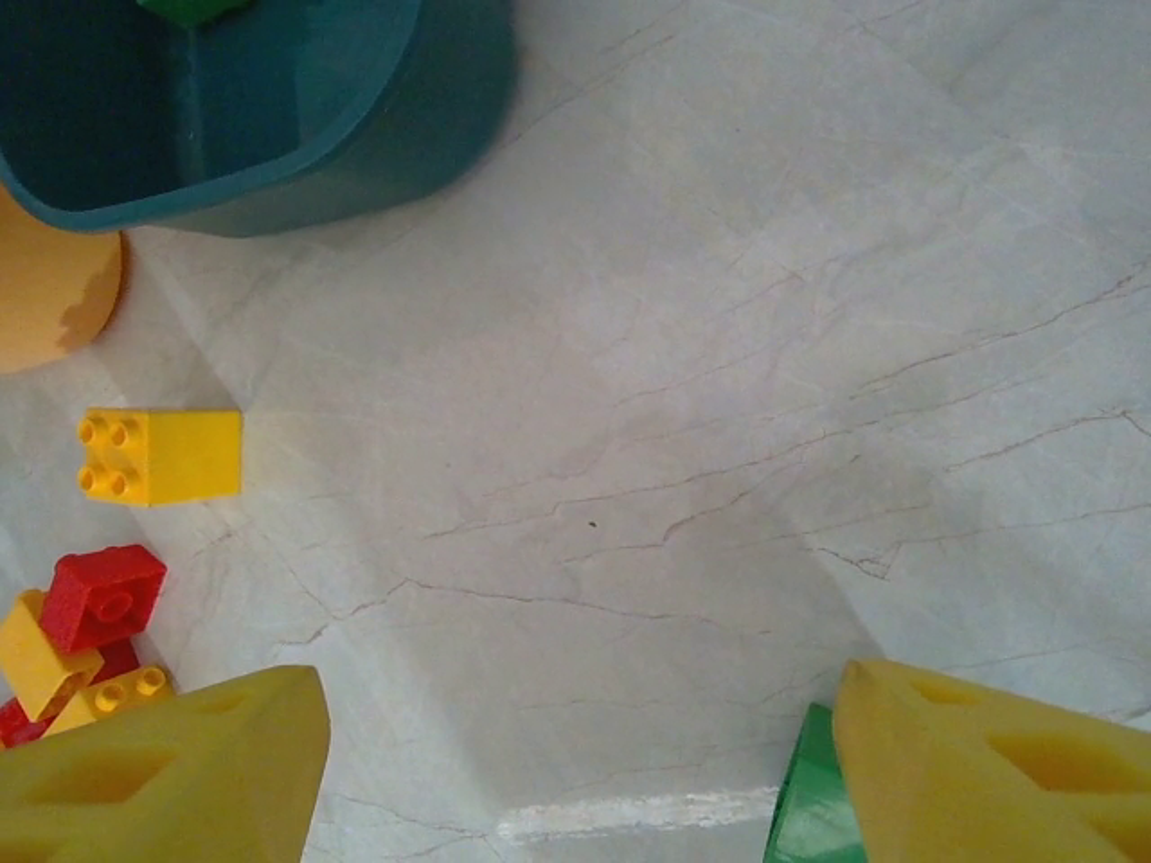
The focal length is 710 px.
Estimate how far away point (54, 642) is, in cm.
26.6
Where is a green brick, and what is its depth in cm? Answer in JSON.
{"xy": [804, 811], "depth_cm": 15.7}
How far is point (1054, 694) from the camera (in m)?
0.17
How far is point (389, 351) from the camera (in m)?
0.24
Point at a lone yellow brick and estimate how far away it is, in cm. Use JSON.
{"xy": [159, 455], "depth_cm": 23.3}
